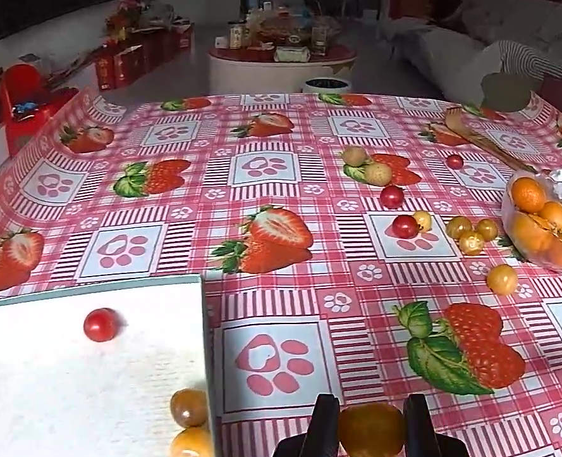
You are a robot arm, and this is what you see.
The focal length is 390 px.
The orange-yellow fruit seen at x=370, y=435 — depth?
4.1 inches
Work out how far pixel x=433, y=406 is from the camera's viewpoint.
7.8 inches
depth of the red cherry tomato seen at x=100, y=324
9.1 inches
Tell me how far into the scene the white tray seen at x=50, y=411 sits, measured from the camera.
7.7 inches
